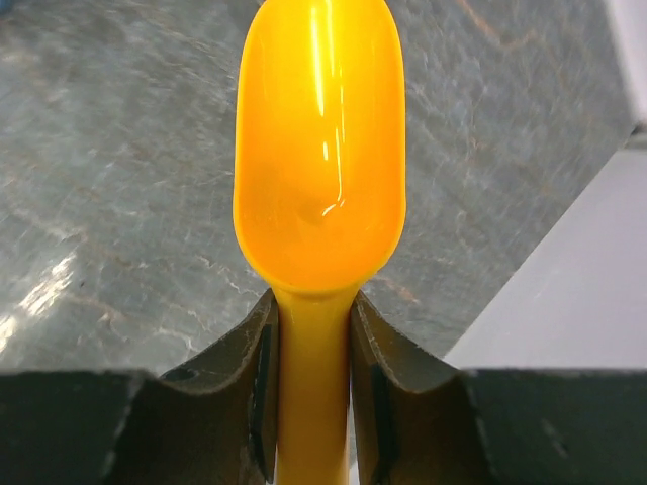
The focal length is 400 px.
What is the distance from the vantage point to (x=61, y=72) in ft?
0.768

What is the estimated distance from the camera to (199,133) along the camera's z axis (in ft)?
0.907

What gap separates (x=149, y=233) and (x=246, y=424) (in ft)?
0.772

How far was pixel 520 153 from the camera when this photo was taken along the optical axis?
0.418 meters

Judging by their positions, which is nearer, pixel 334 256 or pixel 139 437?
pixel 139 437

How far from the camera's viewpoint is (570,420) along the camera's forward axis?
0.031 meters

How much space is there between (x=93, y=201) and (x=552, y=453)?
287 mm

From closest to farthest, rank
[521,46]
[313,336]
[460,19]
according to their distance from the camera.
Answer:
[313,336]
[460,19]
[521,46]

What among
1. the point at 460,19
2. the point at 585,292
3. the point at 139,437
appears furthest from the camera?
the point at 585,292

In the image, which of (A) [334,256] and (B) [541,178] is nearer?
(A) [334,256]

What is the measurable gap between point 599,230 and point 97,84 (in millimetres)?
536

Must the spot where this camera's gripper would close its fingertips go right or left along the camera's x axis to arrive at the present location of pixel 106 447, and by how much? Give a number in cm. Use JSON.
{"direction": "left", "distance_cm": 1.6}

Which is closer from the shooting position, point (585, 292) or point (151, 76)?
point (151, 76)

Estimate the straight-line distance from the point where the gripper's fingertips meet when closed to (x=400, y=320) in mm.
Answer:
274

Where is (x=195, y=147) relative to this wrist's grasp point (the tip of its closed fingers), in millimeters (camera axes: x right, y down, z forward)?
(-87, -89, 129)

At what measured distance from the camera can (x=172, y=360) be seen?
0.309m

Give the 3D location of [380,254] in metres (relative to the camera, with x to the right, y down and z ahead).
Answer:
(0.019, 0.003, 0.126)

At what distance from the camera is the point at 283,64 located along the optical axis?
5.05 inches

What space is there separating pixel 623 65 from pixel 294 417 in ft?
1.825

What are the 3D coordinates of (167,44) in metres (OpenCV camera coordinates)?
(-0.100, -0.129, 0.254)

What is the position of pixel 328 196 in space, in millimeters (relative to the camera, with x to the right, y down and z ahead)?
(2, -15, 125)

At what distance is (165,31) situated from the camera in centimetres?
25.2

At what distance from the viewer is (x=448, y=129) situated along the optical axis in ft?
1.211

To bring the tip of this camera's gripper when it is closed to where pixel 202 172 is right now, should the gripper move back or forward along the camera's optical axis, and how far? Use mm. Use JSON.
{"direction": "forward", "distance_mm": 135}

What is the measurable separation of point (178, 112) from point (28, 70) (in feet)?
0.275

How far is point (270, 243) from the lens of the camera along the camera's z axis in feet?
0.411

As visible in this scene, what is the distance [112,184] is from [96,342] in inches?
4.49
